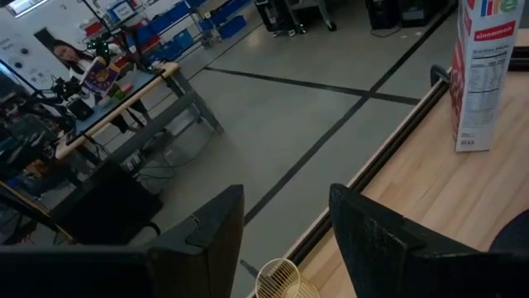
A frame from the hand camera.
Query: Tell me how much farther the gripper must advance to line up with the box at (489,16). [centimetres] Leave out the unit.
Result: 31.4
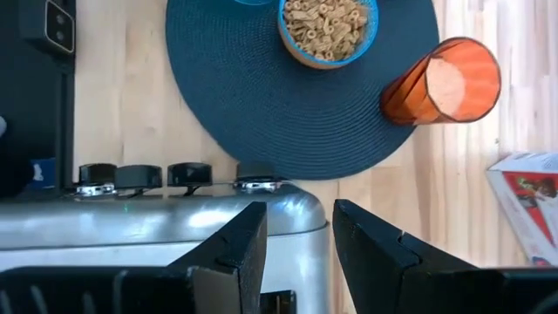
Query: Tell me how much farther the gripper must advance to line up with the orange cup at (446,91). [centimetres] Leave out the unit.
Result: 24.3
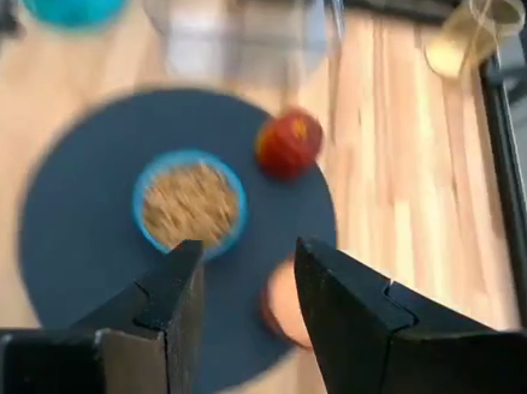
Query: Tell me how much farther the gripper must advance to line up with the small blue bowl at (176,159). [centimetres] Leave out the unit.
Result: 32.8
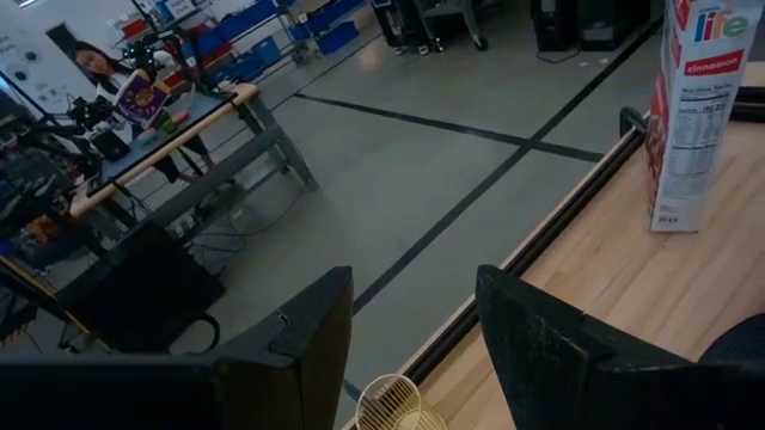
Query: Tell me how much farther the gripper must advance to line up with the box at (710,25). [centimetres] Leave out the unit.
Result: 31.0
